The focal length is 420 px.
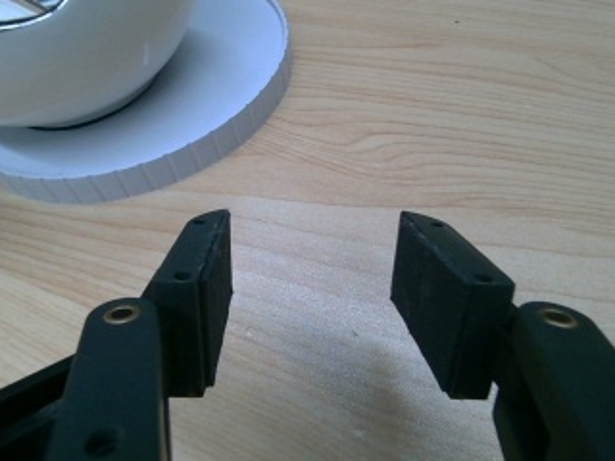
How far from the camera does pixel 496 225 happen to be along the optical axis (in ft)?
0.49

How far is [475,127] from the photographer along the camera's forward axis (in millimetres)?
177

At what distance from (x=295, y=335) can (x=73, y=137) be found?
12.4 centimetres

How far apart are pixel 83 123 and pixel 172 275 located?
0.437 ft

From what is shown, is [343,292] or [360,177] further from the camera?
[360,177]

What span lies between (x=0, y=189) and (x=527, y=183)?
215 mm

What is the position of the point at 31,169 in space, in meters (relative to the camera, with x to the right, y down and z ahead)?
(-0.110, -0.024, 0.159)

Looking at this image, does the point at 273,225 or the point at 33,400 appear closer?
the point at 33,400

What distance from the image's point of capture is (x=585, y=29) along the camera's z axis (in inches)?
8.27

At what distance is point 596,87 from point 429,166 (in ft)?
0.28

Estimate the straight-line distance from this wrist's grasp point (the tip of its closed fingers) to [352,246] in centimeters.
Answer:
3.8

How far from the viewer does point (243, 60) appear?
19.0cm

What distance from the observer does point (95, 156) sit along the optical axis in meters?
0.16

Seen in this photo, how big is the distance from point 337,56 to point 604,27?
12.8cm

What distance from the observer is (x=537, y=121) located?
17.7 cm

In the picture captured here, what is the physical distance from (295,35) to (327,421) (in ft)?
0.63

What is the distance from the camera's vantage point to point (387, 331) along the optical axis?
13.0 centimetres

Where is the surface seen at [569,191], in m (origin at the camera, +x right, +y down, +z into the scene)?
(0.094, -0.014, 0.157)

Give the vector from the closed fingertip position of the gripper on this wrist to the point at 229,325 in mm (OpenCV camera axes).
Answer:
(-26, 24, 21)

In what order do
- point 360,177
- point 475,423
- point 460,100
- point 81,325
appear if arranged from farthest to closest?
point 460,100 → point 360,177 → point 81,325 → point 475,423

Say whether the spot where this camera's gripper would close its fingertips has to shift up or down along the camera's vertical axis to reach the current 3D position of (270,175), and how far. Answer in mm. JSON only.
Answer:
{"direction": "up", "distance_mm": 29}

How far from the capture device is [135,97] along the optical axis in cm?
17.7

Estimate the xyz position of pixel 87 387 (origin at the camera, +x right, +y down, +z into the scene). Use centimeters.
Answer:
(-2.9, 2.0, 5.2)

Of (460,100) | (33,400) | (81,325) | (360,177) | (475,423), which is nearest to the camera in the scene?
(33,400)

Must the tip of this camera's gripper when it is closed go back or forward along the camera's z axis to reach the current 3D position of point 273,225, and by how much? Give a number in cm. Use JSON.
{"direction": "forward", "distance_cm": 4.2}

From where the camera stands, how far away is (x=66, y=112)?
148 mm
